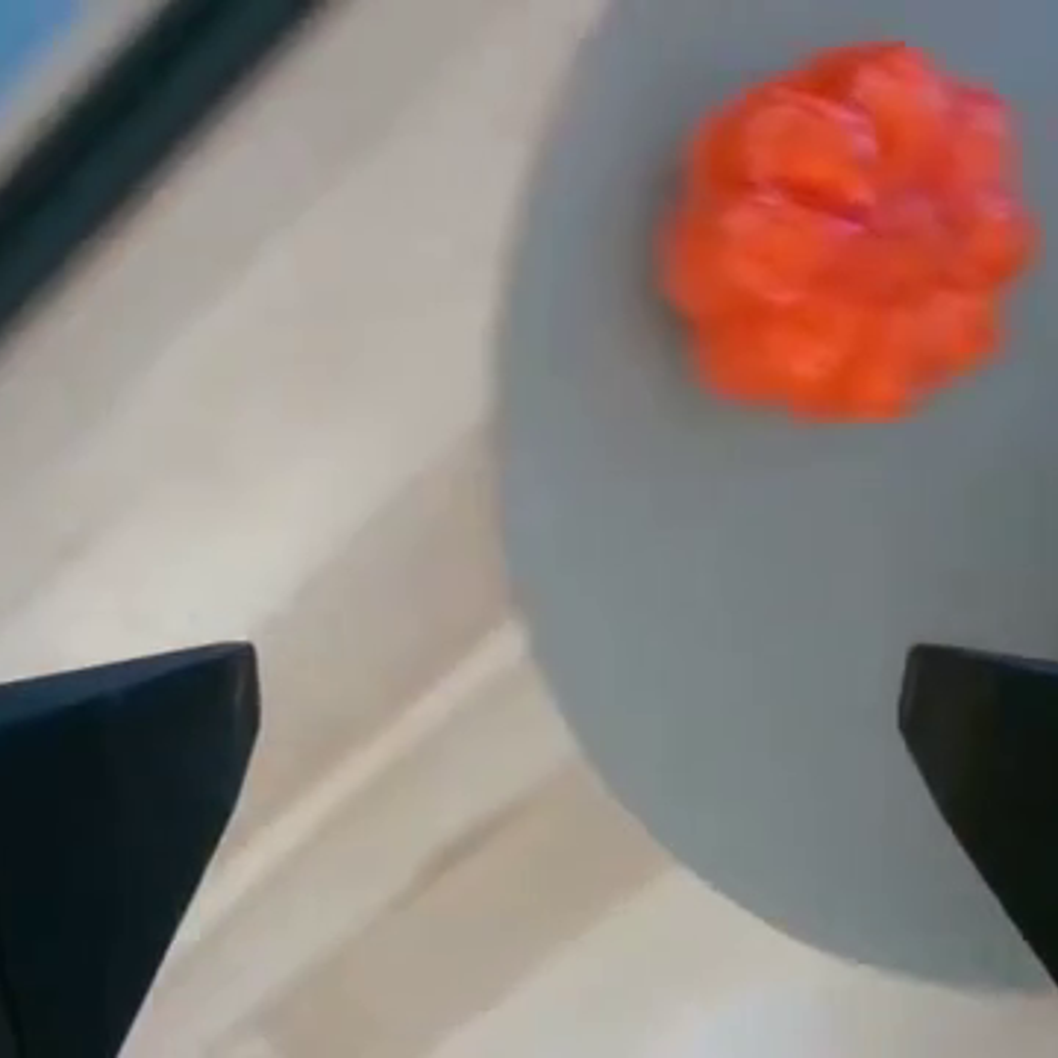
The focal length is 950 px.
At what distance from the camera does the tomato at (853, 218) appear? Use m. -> 0.190 m
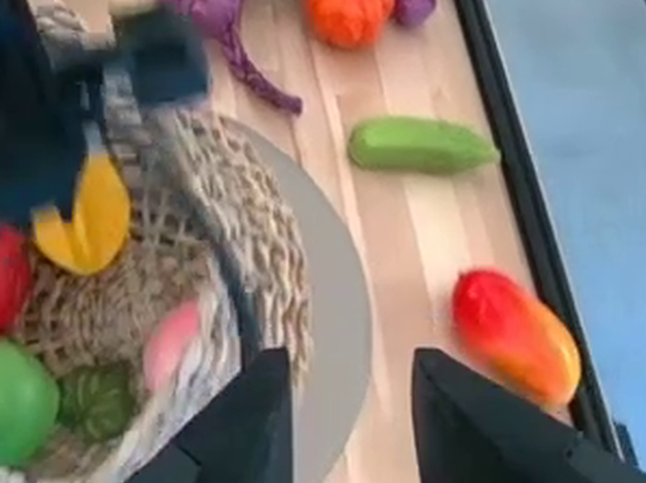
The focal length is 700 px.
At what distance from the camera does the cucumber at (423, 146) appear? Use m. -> 0.599 m
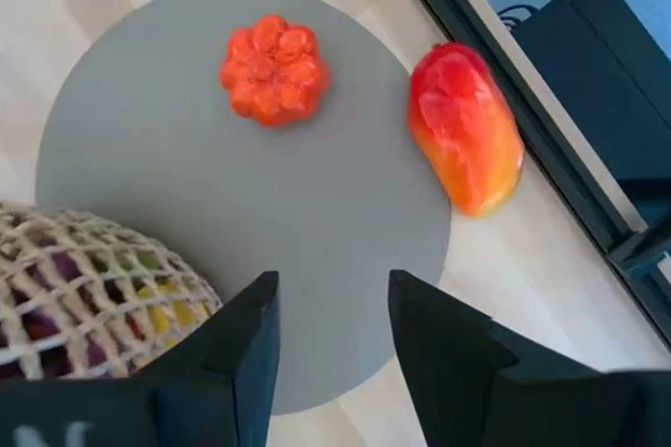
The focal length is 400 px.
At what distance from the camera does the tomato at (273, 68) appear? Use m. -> 0.278 m
